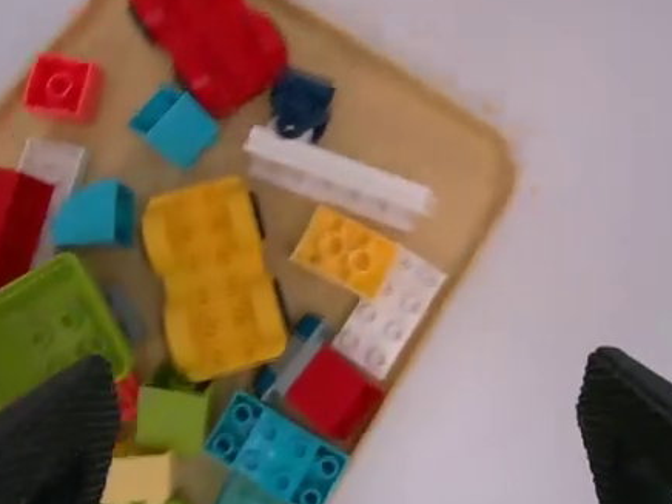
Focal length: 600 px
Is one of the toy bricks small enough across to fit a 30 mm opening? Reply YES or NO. NO.
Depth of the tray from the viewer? About 352 mm.
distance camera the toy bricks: About 310 mm.
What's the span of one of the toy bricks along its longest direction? About 98 mm.
